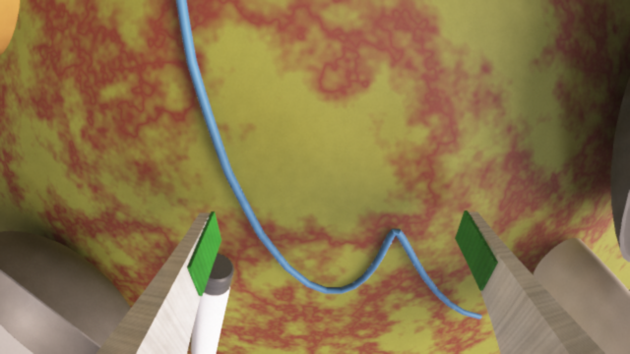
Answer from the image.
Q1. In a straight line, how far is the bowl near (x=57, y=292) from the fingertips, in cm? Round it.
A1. The bowl near (x=57, y=292) is 14 cm away.

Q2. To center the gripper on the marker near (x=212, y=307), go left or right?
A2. Hmm, left.

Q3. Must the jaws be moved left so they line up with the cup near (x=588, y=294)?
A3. No

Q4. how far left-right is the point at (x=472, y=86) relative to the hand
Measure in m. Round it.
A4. Should be 0.05 m to the right.

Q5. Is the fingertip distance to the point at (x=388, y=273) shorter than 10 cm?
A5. Yes

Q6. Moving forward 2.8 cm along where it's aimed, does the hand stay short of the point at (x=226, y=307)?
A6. No

